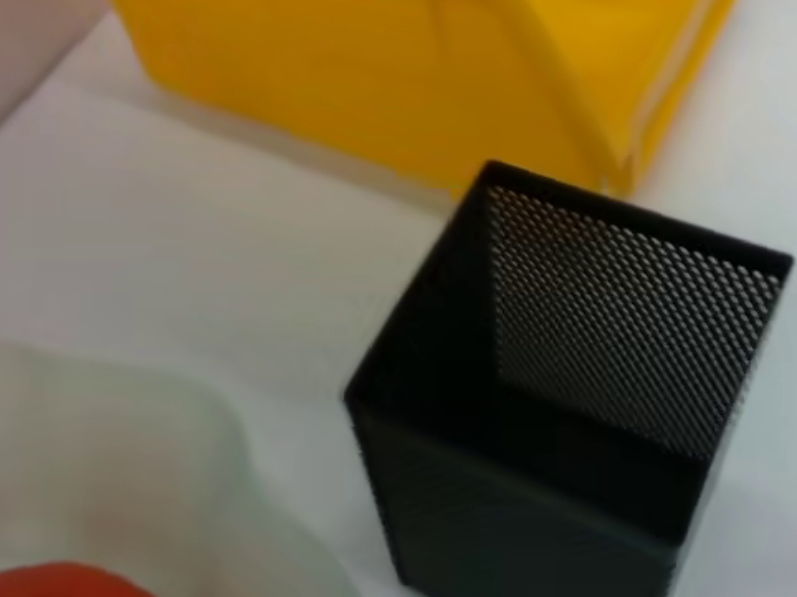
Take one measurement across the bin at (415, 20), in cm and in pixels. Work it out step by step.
Actual size ≈ 22.1 cm
Edge pixels: (128, 33), (716, 33)
Size in the image = 716 - 128 = 588 px
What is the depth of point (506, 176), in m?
0.233
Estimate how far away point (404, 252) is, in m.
0.353
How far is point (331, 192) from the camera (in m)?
0.372
